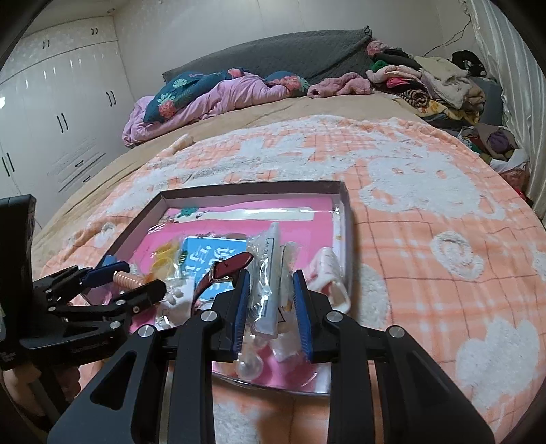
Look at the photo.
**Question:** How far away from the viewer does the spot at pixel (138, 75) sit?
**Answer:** 1813 mm from the camera.

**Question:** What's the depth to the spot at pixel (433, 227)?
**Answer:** I'd say 197 mm.

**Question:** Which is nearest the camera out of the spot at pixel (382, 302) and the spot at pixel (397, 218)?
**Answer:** Closer: the spot at pixel (382, 302)

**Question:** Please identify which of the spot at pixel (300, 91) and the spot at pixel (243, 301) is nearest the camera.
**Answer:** The spot at pixel (243, 301) is the nearer one.

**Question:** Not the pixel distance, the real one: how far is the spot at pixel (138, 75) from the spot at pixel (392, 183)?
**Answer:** Roughly 3126 mm in a straight line.

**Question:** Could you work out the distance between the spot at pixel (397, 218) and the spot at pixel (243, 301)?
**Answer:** That's roughly 219 mm.

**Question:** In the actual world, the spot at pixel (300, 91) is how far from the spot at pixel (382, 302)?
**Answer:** It comes to 1451 mm.

